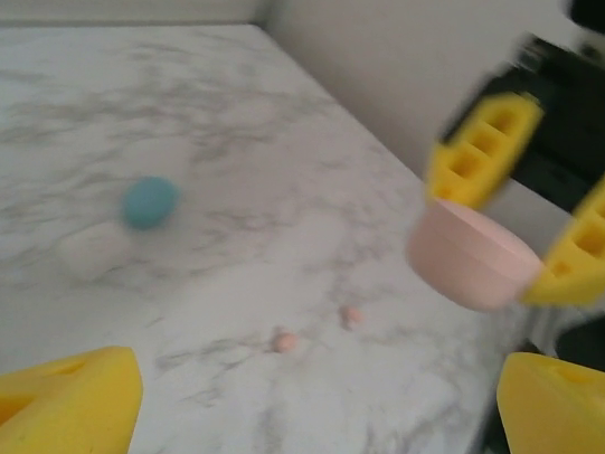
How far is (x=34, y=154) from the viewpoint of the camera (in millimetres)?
435

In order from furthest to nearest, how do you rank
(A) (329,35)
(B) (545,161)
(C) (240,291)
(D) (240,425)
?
(A) (329,35) > (C) (240,291) > (D) (240,425) > (B) (545,161)

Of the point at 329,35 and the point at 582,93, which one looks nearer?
the point at 582,93

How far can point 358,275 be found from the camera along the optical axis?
539mm

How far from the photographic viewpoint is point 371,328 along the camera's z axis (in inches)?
19.43

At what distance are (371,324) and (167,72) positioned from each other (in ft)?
1.47

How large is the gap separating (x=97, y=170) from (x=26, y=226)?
99 mm

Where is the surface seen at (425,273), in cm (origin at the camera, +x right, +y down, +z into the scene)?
(4.0, 1.5, 14.1)

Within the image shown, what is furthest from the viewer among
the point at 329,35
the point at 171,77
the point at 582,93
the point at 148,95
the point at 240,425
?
the point at 329,35

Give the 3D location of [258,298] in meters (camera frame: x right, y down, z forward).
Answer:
(-0.044, 0.073, 0.448)

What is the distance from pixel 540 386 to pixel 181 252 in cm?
40.1

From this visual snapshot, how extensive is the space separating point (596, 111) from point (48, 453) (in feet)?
0.69

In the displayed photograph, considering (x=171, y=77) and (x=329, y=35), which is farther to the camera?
(x=329, y=35)

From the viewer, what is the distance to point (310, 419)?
386 mm

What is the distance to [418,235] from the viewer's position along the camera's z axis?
0.473 ft

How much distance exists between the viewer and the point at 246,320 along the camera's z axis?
424 millimetres

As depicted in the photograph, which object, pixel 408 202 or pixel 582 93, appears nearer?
pixel 582 93

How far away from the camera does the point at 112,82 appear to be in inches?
22.04

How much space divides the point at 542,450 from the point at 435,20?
792mm

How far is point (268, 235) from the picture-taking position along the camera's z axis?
51.3cm

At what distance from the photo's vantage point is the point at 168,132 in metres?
0.55

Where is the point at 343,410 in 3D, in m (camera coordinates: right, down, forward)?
(0.039, 0.173, 0.407)

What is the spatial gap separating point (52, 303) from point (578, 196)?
1.212 feet
